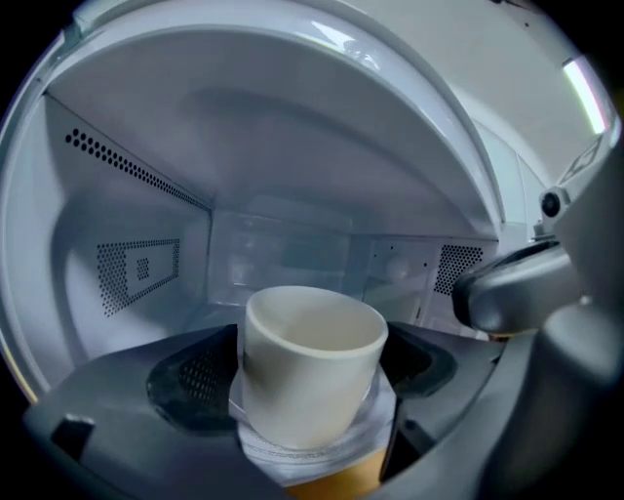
pixel (x=322, y=270)/pixel (x=214, y=254) closer to camera: Pixel (x=214, y=254).
pixel (x=196, y=324) camera depth: 0.18 meters.
pixel (x=231, y=270) distance from lens: 0.26 meters.
which nearer pixel (x=226, y=234) vs pixel (x=409, y=299): Pixel (x=409, y=299).
